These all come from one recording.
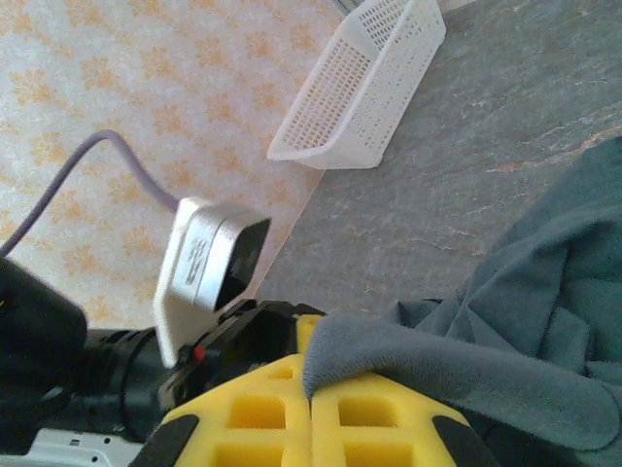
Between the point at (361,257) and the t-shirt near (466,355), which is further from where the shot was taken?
The point at (361,257).
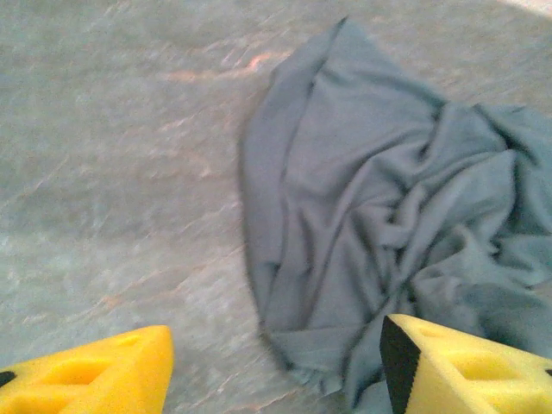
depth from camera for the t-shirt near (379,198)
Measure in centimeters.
33.0 centimeters.
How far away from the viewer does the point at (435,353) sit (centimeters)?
6.5 centimeters.
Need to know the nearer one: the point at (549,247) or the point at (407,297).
The point at (407,297).
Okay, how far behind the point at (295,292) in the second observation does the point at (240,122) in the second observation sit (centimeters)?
5.0 centimeters.
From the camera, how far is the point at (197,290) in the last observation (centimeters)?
25.2 centimeters.
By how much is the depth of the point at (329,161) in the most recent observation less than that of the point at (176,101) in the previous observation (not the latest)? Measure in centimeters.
33.2 centimeters.
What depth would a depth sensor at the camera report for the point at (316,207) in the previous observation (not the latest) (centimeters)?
69.2 centimeters.
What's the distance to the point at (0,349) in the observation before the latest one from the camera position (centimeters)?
15.6 centimeters.
